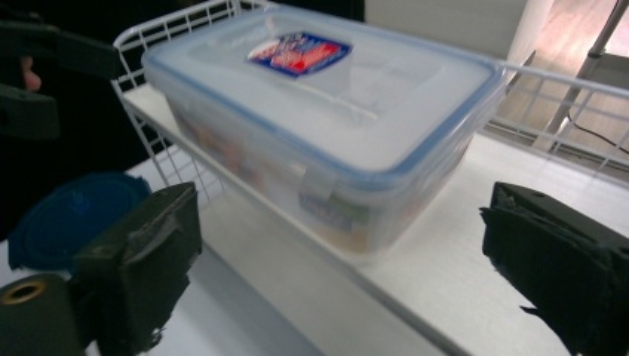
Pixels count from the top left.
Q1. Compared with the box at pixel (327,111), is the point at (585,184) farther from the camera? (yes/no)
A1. yes

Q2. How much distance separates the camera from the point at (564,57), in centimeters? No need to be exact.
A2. Approximately 194 cm.

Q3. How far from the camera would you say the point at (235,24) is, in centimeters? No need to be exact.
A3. It's 23 cm away.

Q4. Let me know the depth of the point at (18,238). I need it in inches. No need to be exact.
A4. It's about 15 in away.

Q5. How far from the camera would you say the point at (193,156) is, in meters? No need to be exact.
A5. I'd estimate 0.25 m.

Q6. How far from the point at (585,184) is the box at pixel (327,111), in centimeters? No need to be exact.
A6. 17 cm or so.

